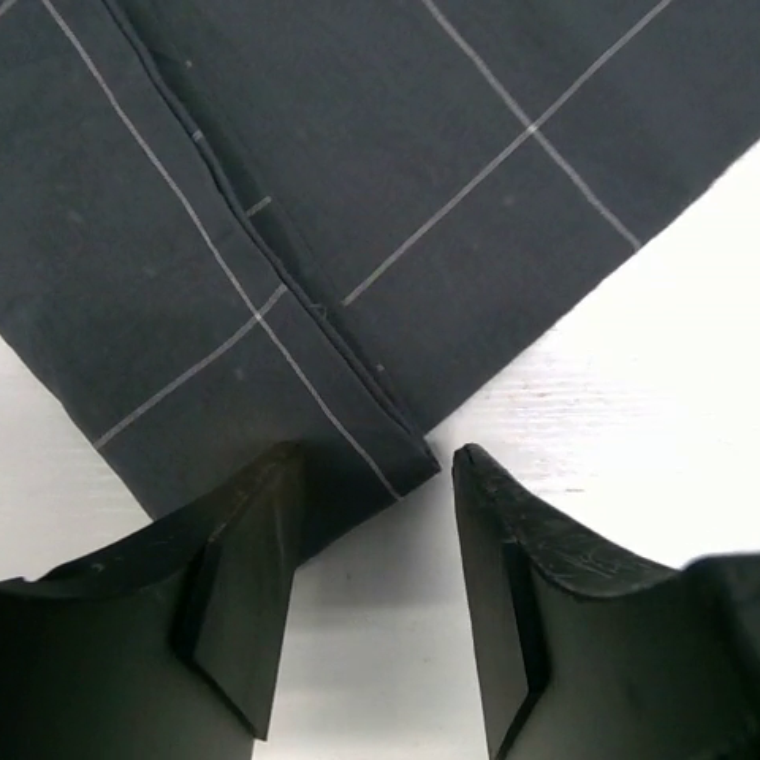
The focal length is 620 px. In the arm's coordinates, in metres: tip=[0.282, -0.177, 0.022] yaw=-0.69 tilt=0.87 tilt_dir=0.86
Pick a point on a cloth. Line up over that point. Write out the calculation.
Cloth: at (250, 225)
Where the gripper would land: (377, 454)
Gap right in the picture: about -0.031 m
Gap up in the picture: about 0.056 m
Picture right, in the arm's axes = (cos(yaw), sin(yaw)) = (cos(-0.69), sin(-0.69)) = (0.771, -0.637)
Picture up, in the arm's axes = (-sin(yaw), cos(yaw)) = (0.637, 0.771)
Move = gap right * picture right + gap up * picture up = -0.031 * (0.771, -0.637) + 0.056 * (0.637, 0.771) = (0.012, 0.063) m
New position = tip + move = (0.282, -0.177) + (0.012, 0.063) = (0.294, -0.114) m
Length of the move = sqrt(0.012^2 + 0.063^2) = 0.064 m
Lined up to begin with (within 0.02 m)? 0.064 >= 0.02, so no
